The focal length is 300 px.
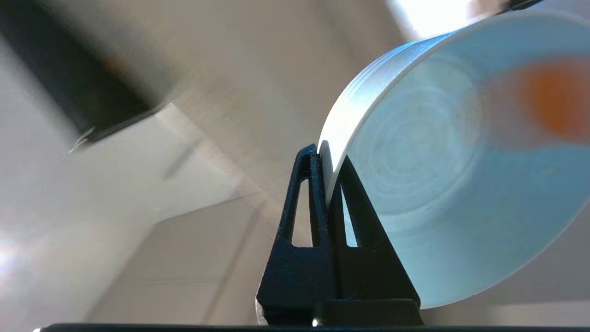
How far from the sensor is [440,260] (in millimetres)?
176

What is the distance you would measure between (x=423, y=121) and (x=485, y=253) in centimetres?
8.4

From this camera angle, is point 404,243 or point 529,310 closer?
point 404,243

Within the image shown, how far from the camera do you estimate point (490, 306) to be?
0.290m

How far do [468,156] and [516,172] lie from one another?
26mm

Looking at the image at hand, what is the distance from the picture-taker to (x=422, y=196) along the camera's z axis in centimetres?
18.6

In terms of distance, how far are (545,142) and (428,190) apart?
0.205 feet

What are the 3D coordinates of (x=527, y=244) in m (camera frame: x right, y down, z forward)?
(0.126, 0.039, 0.163)

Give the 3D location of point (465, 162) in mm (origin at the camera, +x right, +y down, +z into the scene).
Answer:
(100, -6, 176)

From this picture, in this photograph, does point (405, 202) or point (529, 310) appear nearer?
point (405, 202)

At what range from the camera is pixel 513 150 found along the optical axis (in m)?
0.164

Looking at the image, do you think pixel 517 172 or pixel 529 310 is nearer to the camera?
pixel 517 172

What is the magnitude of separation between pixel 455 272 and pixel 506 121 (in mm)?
88

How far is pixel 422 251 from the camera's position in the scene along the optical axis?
0.181m

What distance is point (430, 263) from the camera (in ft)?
0.578

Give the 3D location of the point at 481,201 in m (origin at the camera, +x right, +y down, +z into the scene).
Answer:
(0.111, 0.017, 0.177)

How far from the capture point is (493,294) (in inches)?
11.56

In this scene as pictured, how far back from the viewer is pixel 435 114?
0.524 ft

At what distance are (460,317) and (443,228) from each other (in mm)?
176

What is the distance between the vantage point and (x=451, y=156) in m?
0.175

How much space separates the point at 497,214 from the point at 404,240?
0.177ft
